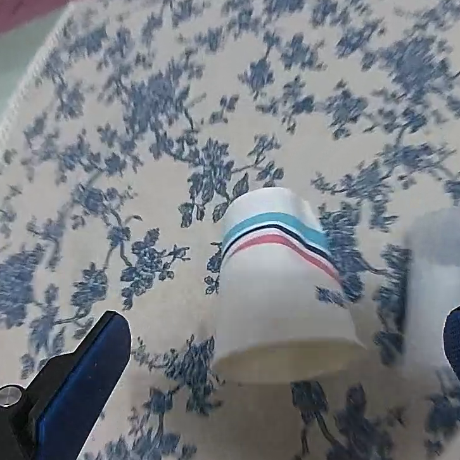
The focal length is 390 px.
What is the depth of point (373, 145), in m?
0.275
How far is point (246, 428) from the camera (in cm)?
18.2
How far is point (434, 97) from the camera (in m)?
0.295
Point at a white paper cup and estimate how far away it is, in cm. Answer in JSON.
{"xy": [275, 331], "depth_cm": 14.9}
